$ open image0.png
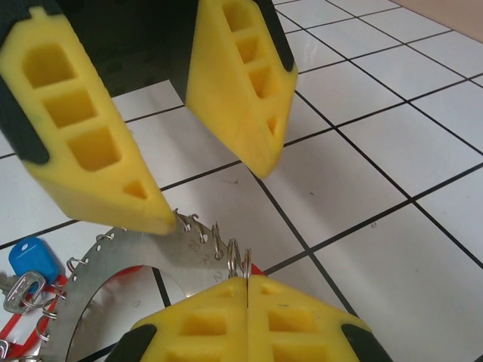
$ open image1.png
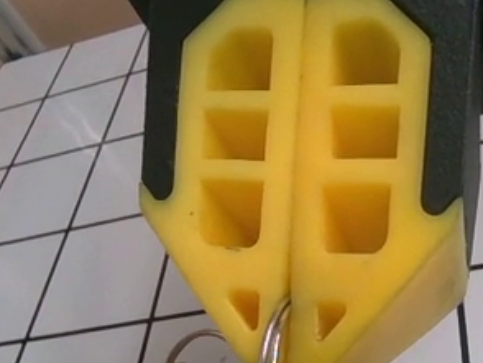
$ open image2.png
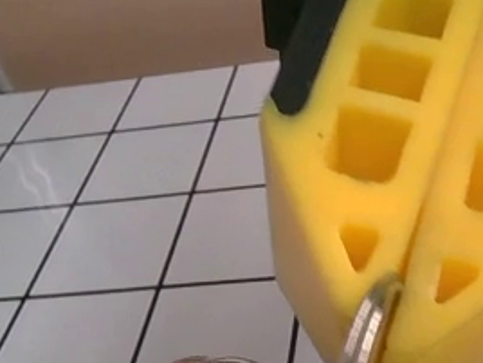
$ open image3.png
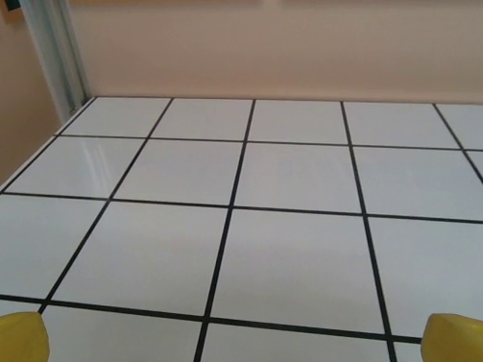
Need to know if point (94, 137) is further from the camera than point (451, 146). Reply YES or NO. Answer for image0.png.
NO
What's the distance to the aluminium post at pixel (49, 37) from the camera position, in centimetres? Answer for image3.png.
The aluminium post at pixel (49, 37) sits about 45.5 centimetres away.
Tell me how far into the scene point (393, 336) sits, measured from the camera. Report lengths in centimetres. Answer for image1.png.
The depth is 10.0 centimetres.
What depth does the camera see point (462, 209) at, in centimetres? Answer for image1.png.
About 8.9 centimetres from the camera.
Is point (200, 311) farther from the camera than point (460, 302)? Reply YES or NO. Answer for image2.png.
YES
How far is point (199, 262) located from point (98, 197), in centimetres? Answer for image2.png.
Straight line: 13.4 centimetres.
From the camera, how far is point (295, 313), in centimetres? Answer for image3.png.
Estimated at 21.5 centimetres.
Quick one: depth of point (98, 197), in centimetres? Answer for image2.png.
The camera is 59.5 centimetres from point (98, 197).
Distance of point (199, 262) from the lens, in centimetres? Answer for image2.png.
I'd say 49.9 centimetres.
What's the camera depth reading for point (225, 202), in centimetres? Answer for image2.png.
54.3 centimetres or so.
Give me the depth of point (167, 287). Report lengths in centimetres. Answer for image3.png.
It's about 23.2 centimetres away.
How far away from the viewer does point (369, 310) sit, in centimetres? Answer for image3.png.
Looks like 21.5 centimetres.
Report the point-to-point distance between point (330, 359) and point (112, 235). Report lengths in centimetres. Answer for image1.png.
They're about 43.0 centimetres apart.
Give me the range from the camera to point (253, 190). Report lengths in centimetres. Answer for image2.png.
It's 54.7 centimetres away.
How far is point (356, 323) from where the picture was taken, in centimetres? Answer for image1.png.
I'd say 9.2 centimetres.
